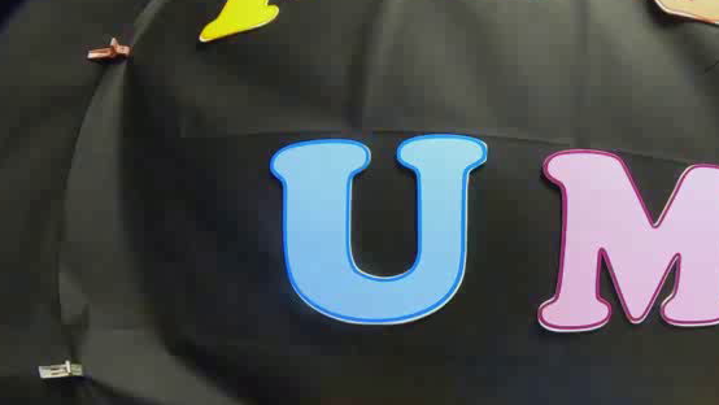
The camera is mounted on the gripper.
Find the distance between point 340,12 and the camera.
736 millimetres

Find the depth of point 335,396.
666 millimetres

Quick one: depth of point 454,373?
602 millimetres

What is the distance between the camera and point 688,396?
464 millimetres

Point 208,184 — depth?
755 millimetres

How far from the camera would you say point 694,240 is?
488 millimetres

